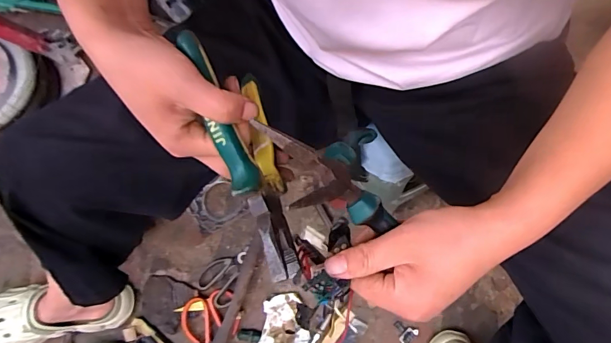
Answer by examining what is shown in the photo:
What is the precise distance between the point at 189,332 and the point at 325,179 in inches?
26.03

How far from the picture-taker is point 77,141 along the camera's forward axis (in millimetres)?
456

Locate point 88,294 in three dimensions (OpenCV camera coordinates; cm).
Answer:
(-28.8, 16.6, 60.6)

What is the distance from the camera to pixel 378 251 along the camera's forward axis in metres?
0.270

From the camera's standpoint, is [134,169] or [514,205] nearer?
[514,205]

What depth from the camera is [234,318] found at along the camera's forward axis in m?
0.791

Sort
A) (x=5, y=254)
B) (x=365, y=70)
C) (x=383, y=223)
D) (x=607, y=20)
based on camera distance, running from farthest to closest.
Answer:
(x=5, y=254) → (x=607, y=20) → (x=365, y=70) → (x=383, y=223)

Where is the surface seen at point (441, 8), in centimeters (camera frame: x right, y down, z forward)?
(10.6, -12.7, 30.5)

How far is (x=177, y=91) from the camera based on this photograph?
276mm

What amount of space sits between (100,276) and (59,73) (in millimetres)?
580

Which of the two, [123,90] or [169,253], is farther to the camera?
[169,253]

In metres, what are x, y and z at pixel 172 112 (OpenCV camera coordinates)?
(-0.088, -0.040, 0.293)

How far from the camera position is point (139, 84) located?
283 millimetres

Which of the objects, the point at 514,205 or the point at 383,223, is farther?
the point at 383,223

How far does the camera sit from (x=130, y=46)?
0.285 meters

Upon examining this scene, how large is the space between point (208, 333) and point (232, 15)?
58.8 centimetres

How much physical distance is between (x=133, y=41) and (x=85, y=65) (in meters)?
0.844

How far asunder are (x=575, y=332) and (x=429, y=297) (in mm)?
187

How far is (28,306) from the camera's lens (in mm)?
765

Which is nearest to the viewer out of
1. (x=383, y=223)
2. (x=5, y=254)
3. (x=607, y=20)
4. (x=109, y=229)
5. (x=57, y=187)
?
(x=383, y=223)

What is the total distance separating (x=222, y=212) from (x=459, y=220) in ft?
2.306

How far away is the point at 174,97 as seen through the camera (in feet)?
0.911

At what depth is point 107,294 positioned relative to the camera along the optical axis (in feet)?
2.041
